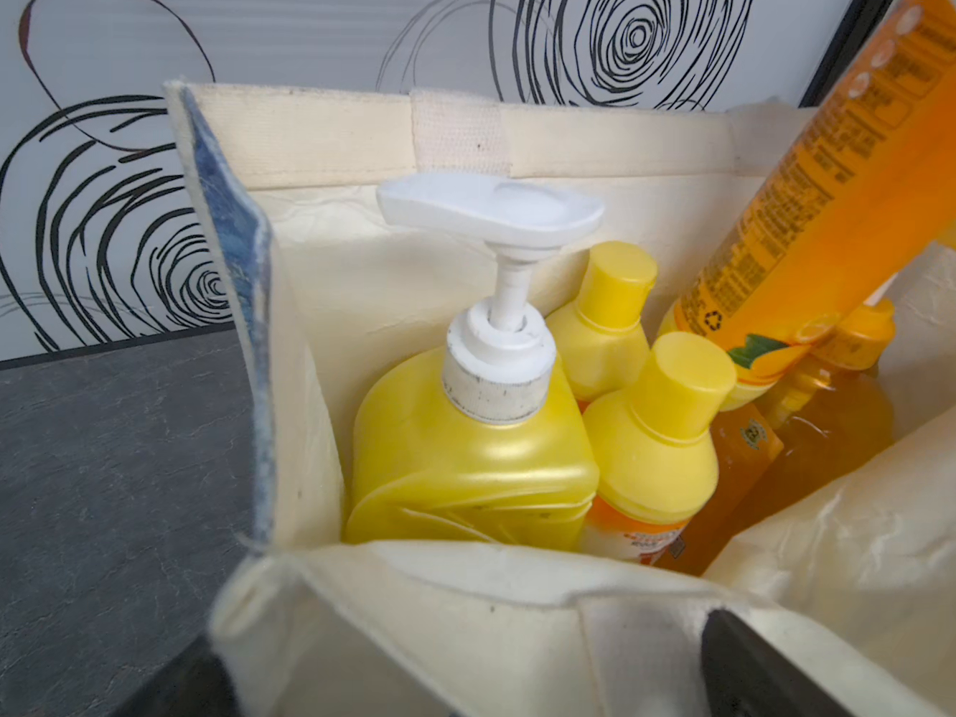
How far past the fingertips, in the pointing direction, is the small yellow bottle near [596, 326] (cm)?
Looks like 12.4 cm.
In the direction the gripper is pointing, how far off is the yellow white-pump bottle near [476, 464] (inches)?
I'd say 2.3 in.
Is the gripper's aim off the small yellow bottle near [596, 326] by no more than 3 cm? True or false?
False
